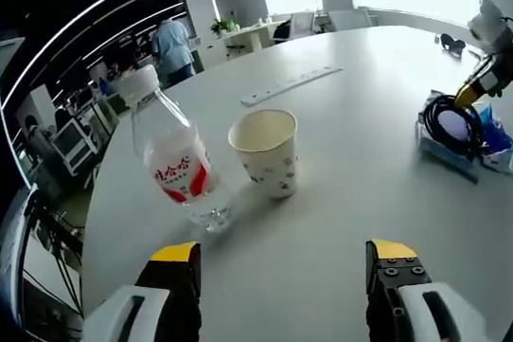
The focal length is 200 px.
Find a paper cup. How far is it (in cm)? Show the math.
Pixel: (262, 137)
Edge pixels: (262, 110), (262, 189)
Size in the image = 189 - 110 = 79 px
Actual size ≈ 8.6 cm
Depth = focal length · actual size / size in the image = 200 · 8.6 / 79 = 21.8 cm
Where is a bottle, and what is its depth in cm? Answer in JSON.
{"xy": [168, 144], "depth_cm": 13.1}
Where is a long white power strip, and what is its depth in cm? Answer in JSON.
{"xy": [260, 97], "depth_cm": 44.1}
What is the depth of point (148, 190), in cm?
28.5
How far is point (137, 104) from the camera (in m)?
0.113
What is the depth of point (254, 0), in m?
3.577
